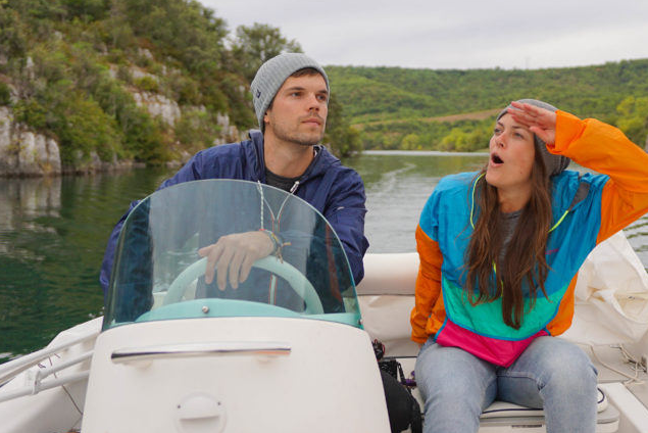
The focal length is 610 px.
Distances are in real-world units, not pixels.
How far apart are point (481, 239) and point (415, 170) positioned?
39.1 meters

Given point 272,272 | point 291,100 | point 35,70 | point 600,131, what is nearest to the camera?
point 272,272

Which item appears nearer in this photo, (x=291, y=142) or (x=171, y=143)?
(x=291, y=142)

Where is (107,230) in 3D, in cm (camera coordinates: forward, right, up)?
(1293, -430, -27)

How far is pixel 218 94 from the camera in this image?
49.2 meters

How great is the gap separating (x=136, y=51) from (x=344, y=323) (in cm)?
4681

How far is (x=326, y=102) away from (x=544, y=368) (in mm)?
1307

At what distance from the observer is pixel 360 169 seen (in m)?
40.2

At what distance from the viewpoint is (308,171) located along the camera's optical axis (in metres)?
2.32

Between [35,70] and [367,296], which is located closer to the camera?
[367,296]

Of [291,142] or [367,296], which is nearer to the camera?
[291,142]

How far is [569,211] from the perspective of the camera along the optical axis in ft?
6.17

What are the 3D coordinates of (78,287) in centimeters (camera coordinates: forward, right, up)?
(818, -307, -89)

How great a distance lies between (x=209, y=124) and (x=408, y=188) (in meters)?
22.4

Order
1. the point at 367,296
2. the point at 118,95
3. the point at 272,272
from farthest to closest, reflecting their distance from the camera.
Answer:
the point at 118,95
the point at 367,296
the point at 272,272

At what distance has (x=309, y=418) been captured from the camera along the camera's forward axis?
42.4 inches

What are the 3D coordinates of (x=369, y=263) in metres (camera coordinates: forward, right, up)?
(2.84, 0.22, -0.22)

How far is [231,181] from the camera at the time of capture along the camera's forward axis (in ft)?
4.33

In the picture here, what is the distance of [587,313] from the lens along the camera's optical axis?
267 centimetres

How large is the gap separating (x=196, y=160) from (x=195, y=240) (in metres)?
1.17

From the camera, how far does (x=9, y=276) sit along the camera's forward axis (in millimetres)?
8715

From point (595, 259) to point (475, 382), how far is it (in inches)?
47.0

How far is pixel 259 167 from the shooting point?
7.81 feet
